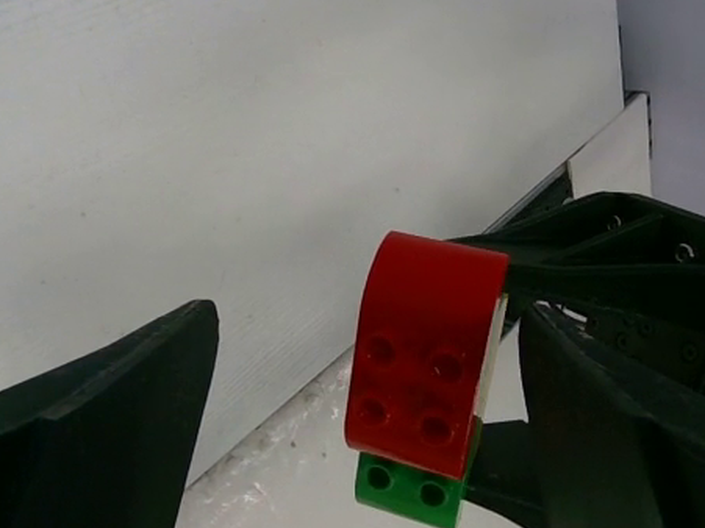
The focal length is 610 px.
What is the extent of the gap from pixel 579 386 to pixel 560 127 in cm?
56.4

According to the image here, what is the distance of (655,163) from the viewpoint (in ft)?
2.525

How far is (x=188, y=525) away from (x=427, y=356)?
1.120ft

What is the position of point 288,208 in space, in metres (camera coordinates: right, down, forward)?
(-0.042, -0.037, 0.411)

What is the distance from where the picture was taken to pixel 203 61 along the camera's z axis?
348 mm

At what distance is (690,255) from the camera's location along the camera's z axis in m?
0.179

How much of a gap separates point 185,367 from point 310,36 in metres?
0.309

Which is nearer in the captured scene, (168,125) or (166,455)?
(166,455)

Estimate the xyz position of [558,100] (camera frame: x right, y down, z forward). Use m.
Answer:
(0.208, -0.164, 0.597)

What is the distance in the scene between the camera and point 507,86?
53.8 cm

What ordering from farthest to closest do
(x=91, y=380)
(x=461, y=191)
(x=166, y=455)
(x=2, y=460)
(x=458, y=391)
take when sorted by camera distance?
(x=461, y=191) → (x=458, y=391) → (x=166, y=455) → (x=91, y=380) → (x=2, y=460)

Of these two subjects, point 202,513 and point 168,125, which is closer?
point 168,125

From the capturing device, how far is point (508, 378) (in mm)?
644

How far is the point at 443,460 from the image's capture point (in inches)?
5.87

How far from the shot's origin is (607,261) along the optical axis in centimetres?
18.1

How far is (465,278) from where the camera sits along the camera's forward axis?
5.55 inches

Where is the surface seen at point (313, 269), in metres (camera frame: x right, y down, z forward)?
(-0.027, 0.004, 0.438)

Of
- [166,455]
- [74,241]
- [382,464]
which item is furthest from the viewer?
[74,241]

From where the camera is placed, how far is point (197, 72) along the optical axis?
347 millimetres

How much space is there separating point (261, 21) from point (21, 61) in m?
0.136

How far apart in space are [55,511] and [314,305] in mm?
365

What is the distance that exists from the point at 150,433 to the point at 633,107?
0.734m
